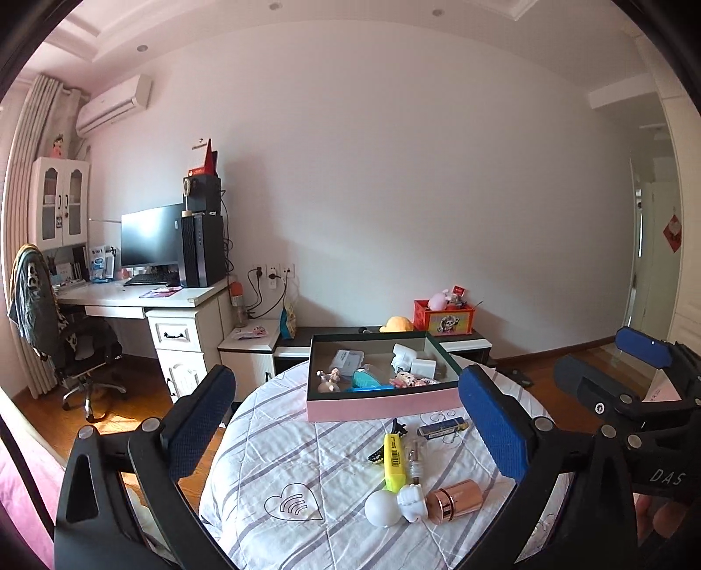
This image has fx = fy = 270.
(1) Which one is closer to the lens, point (334, 408) or point (151, 247), in this image?
Solution: point (334, 408)
(2) Is the blue packet at pixel (440, 428) or is the yellow highlighter at pixel (394, 461) the farther one from the camera?
Solution: blue packet
(3) Compute the depth of the striped cloth at pixel (281, 447) in camera coordinates. Answer in cm. No need to be exact. Leave out the unit.
Solution: 34
(4) Compute the depth of the rose-gold tin at pixel (456, 500) in camera coordinates. Answer in cm. No need to be exact. Leave out the unit.
Solution: 20
(5) From this vantage point, how far off is the ball at pixel (394, 504) (cm)? No need to be exact. Leave out the unit.
Solution: 21
(6) Looking at this photo, what's the depth of point (428, 447) (cm)? No need to be exact. Leave out the unit.
Solution: 34
